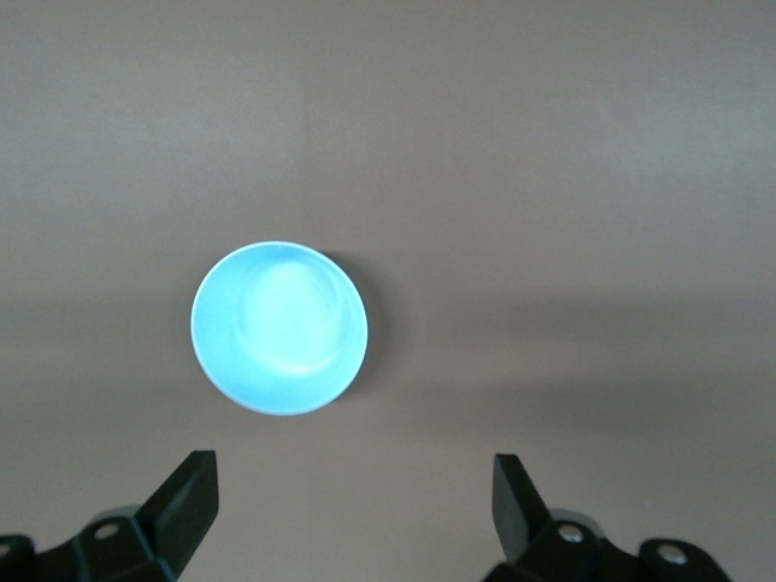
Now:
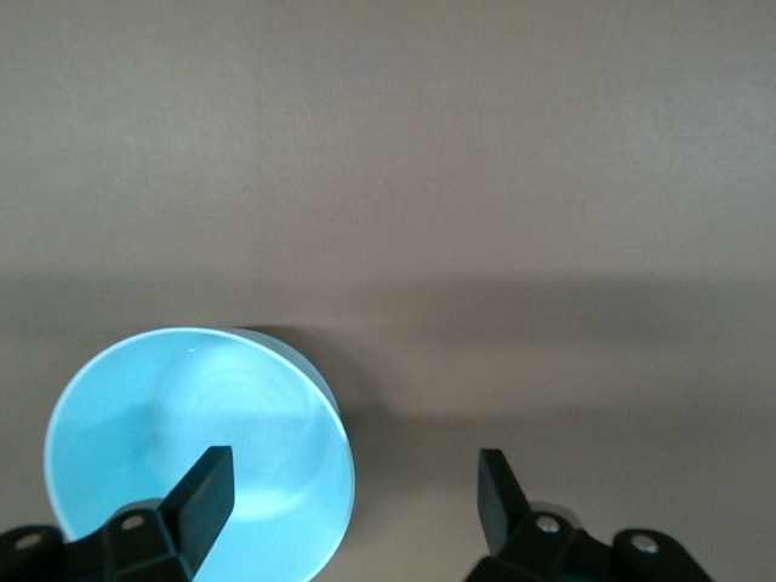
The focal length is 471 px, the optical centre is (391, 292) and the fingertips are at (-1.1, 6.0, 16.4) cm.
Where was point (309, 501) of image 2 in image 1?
[336, 362]
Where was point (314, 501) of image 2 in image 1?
[340, 359]
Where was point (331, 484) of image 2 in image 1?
[351, 350]
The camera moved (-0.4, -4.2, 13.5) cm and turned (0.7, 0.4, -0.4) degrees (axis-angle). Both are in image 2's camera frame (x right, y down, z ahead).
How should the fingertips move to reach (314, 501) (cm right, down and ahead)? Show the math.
Same point in image 1: (340, 359)
Lens distortion: small
Corrected for the turn = (340, 359) rotated by (-0.7, -0.4, 0.4) degrees = (336, 365)
Parallax in y = 365 − 501 = -136 px
Pixels from centre = 365 − 292 = 73 px
Depth = (focal length × move down − pixels from centre × move ahead) ÷ parallax = (471 × (-4.2) − 73 × 13.5) ÷ (-136) = (-1978.2 − 985.5) ÷ (-136) = -2963.7 ÷ (-136) = 21.8 cm
Right of the camera = (x − centre x) × depth ÷ focal length = (314 − 391) × 21.8 ÷ 471 = -3.6 cm
Down from the camera = (y − centre y) × depth ÷ focal length = (501 − 292) × 21.8 ÷ 471 = 9.7 cm
From the fingertips = (right, down, depth) − fingertips = (-3.6, 9.7, 21.8) − (-1.1, 6.0, 16.4) = (-2.5, 3.7, 5.4) cm
Is that point where the fingertips would close? no
